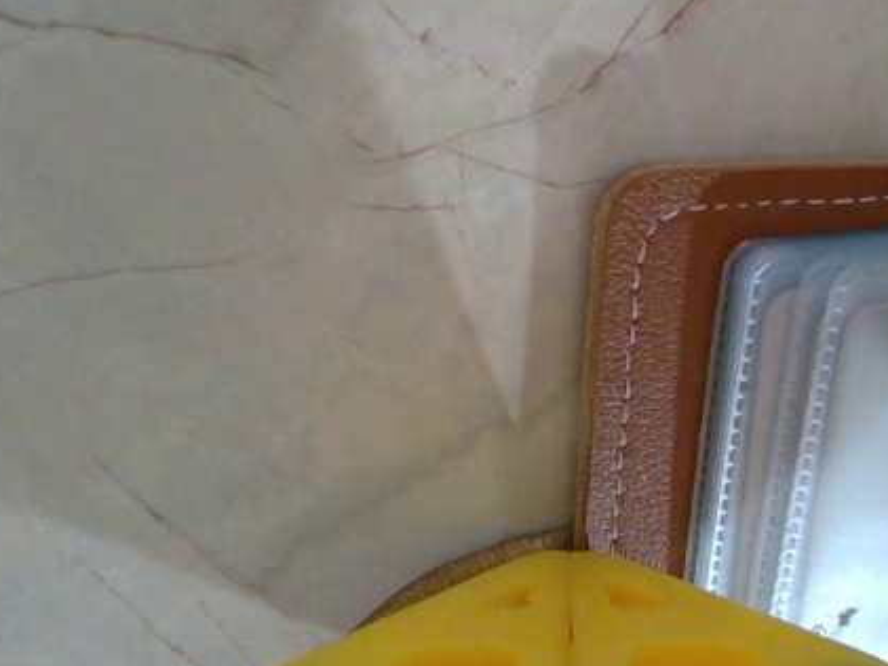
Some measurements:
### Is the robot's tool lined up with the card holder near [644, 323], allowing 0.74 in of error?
no

